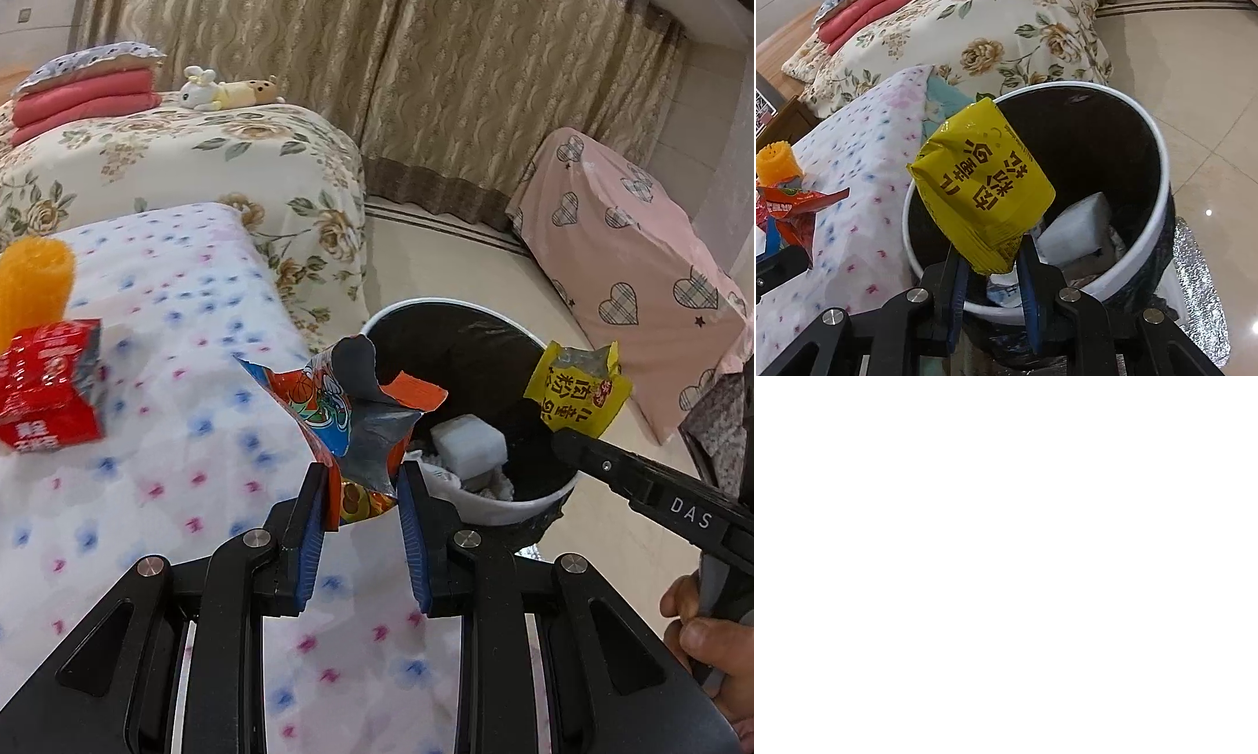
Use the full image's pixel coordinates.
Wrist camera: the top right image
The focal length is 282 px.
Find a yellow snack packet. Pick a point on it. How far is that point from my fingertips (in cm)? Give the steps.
Where the fingertips would meet: at (991, 247), depth: about 12.9 cm
Yellow snack packet: at (983, 180), depth: about 9.2 cm
Ahead = object depth - fingertip depth = 9.2 - 12.9 = -3.7 cm
Right of the fingertips: about -0.3 cm
Down from the fingertips: about -3.3 cm
Total distance = sqrt(ahead^2 + right^2 + down^2) = sqrt((-3.7)^2 + (-0.3)^2 + (-3.3)^2) = 5.0 cm
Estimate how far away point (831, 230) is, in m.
0.215
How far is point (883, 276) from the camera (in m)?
0.173
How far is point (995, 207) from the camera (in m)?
0.094
